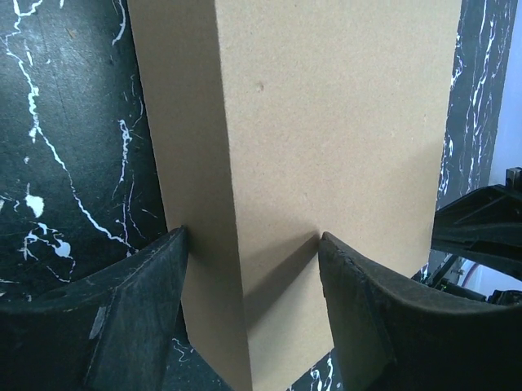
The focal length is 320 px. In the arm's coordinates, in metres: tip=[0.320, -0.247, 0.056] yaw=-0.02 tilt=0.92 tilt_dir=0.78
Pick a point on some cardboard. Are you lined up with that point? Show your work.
Cardboard: pixel (296, 113)
Where the gripper would land, going straight down: (251, 238)
Gap right in the picture ≈ 0.002 m
Gap up in the picture ≈ 0.057 m
Picture right, in the arm's axes = (cos(yaw), sin(yaw)) = (cos(-0.02), sin(-0.02)) = (1.000, -0.020)
Picture up, in the arm's axes = (-sin(yaw), cos(yaw)) = (0.020, 1.000)
Move = gap right × picture right + gap up × picture up = 0.002 × (1.000, -0.020) + 0.057 × (0.020, 1.000) = (0.003, 0.057) m
Target = tip + move = (0.320, -0.247) + (0.003, 0.057) = (0.323, -0.190) m
Length of the move = √(0.003² + 0.057²) = 0.057 m
Lined up (within 0.02 m)? 0.057 ≥ 0.02, so no
